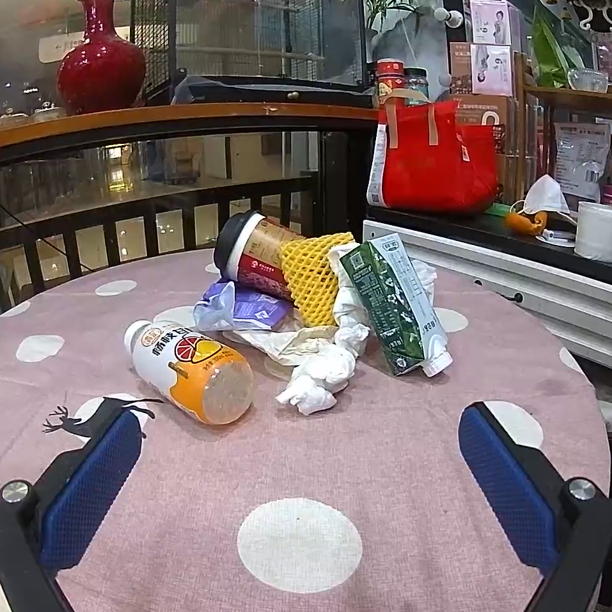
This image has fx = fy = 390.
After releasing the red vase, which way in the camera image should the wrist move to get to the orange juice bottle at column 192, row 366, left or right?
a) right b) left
a
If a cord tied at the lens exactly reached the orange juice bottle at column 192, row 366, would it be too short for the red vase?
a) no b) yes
b
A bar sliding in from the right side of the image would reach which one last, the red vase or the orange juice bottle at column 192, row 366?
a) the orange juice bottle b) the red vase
b
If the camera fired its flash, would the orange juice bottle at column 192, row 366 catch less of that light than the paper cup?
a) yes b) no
b
